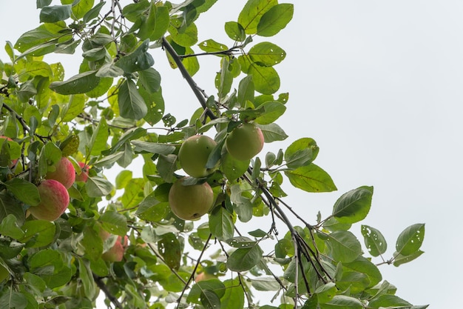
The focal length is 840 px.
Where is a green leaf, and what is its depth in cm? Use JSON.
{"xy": [311, 178], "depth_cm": 140.3}
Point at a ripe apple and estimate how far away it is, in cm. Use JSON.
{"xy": [190, 199], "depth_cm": 132.2}
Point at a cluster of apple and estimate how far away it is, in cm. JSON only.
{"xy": [198, 169], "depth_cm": 127.0}
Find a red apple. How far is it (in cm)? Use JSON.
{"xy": [50, 201], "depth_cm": 136.9}
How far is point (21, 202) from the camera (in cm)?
137.8
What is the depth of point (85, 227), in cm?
164.4
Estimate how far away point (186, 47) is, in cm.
157.5
